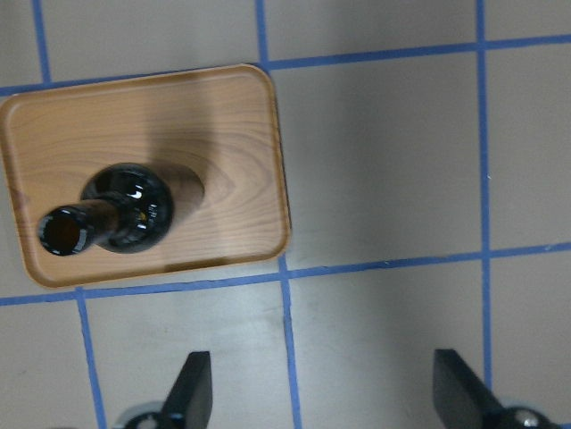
[request] Work out how far the gripper fingertips are from the tray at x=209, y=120. Report lengths in mm. No need to be exact. Say it as you would aloud.
[reply] three hundred fifty-eight millimetres
[request] Sideways adjustment for the bottle in mm? No need to be exact. Say it as you would aloud.
[reply] one hundred twenty-five millimetres left
[request] How far forward is the bottle, measured from the fingertips along where the gripper points in mm? No need to be exact. Say it as you would aloud.
[reply] one hundred twenty-eight millimetres
